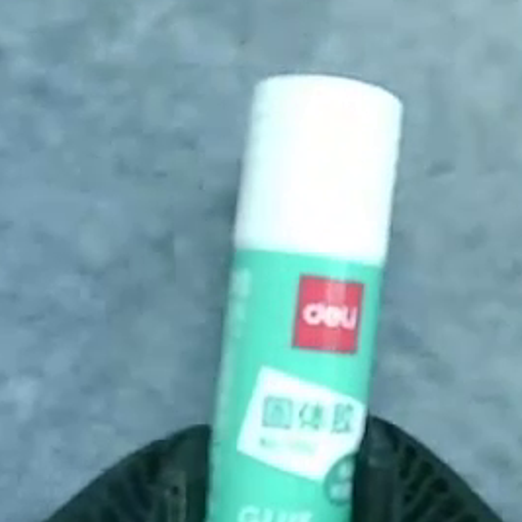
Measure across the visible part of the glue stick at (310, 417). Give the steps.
Physical size ≈ 2.0 cm
Endpoints: (215, 406), (364, 424)
Size in the image = √((364 - 215)² + (424 - 406)²) = 150 px
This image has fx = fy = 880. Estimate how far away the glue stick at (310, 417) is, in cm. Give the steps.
Distance from the camera = focal length × physical size / size in the image = 880 × 2.0 / 150 = 11.7 cm
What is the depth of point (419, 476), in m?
0.113
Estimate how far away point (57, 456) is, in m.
0.146
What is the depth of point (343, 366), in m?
0.116
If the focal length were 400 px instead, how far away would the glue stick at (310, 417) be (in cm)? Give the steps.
Distance from the camera = focal length × physical size / size in the image = 400 × 2.0 / 150 = 5.3 cm
